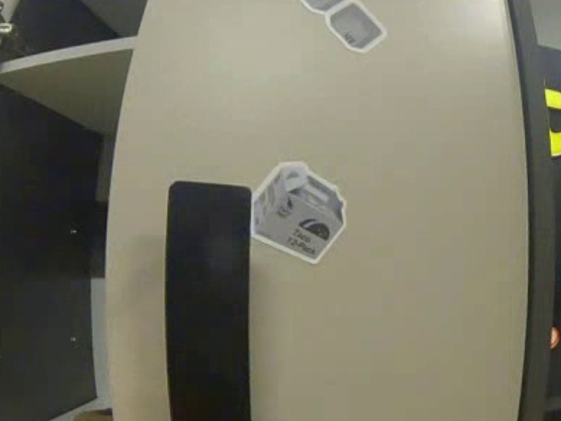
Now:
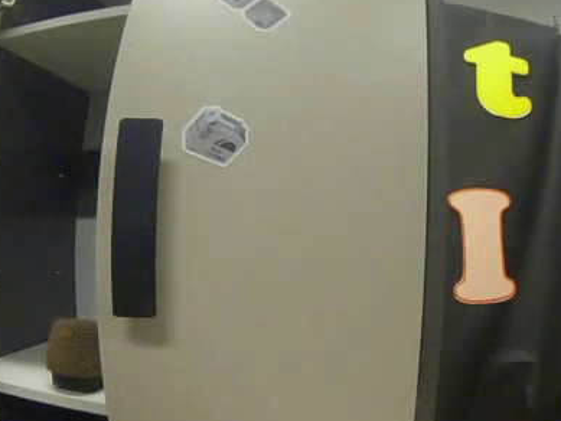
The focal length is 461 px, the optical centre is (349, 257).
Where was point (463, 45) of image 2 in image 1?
hidden
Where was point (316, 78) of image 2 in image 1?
[398, 137]
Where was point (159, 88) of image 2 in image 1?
[196, 147]
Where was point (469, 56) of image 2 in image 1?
hidden
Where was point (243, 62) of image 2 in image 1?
[303, 114]
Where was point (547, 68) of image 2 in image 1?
out of view
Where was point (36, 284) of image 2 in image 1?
[50, 353]
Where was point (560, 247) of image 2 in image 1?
out of view
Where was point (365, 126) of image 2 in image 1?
[460, 200]
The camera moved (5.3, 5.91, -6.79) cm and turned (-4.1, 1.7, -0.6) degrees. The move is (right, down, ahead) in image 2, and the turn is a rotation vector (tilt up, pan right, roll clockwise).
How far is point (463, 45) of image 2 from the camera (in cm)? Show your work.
In image 1: hidden, so can't triangulate
Depth by eye ≈ 120.3 cm
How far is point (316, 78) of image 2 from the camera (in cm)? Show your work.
In image 1: (398, 137)
Lens distortion: too large to triangulate
Depth by eye ≈ 36.1 cm
